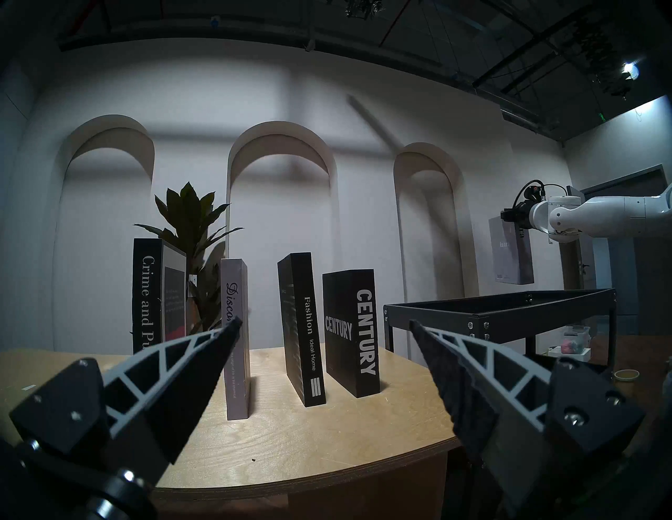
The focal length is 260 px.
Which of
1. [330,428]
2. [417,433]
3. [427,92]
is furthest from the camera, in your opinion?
[427,92]

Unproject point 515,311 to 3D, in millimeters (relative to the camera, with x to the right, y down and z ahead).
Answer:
(353, 101, 445)

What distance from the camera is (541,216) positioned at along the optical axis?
559mm

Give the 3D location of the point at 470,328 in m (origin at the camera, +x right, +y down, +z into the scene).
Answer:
(0.254, 0.126, 0.436)

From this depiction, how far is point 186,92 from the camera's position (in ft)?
5.475

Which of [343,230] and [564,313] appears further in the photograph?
[343,230]

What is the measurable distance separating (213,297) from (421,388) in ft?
4.511

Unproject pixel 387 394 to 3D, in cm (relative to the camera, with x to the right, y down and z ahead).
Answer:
(10.1, 23.7, 42.6)

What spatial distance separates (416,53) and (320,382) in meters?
5.092

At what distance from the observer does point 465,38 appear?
3498 mm

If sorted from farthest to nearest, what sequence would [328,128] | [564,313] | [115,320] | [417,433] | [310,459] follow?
[328,128]
[115,320]
[564,313]
[417,433]
[310,459]

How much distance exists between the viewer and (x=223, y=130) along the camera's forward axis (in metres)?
1.715

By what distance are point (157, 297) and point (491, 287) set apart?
8.348 ft

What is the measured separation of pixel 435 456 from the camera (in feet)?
0.976

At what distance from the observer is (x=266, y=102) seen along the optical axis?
183.9 cm

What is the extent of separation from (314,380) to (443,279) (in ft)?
7.176

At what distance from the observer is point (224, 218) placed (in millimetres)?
1647

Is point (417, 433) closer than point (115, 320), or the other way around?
point (417, 433)

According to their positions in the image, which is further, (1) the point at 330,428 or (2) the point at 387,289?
(2) the point at 387,289

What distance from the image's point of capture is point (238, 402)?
1.155ft

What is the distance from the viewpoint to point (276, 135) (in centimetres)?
202.1

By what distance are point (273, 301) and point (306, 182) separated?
0.972 m

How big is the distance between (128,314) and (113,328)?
148 mm
